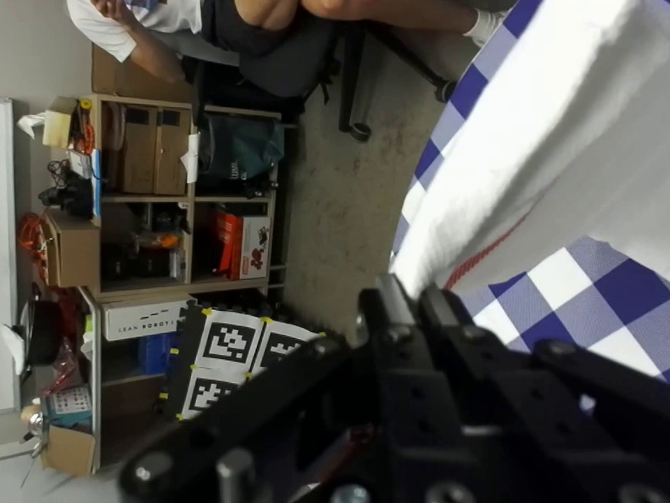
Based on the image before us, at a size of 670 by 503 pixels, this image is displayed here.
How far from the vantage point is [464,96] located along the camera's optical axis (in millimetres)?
546

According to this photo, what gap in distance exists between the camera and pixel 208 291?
2.080 m

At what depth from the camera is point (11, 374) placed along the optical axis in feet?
6.461

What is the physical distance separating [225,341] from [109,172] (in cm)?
77.2

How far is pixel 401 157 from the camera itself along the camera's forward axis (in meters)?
1.706

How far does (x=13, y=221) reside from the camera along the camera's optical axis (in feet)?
6.008

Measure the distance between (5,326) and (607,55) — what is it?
2150 mm

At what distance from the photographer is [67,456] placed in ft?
5.900

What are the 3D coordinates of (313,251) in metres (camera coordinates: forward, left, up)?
(2.149, 0.094, 0.002)

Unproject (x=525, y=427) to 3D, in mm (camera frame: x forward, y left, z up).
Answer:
(94, -34, -32)

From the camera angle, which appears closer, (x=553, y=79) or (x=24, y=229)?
(x=553, y=79)

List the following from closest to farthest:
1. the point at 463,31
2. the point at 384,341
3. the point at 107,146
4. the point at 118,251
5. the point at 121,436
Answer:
the point at 384,341 → the point at 463,31 → the point at 107,146 → the point at 118,251 → the point at 121,436

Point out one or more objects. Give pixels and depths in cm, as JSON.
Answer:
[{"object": "green bag", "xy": [239, 147], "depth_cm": 200.4}, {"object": "shelf", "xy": [219, 286], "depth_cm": 209.0}]

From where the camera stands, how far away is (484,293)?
53.3 centimetres

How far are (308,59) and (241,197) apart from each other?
0.862 m

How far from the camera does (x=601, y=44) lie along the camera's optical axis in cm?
12.4

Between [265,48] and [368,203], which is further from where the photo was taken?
[368,203]

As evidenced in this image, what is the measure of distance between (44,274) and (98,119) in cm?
58.3
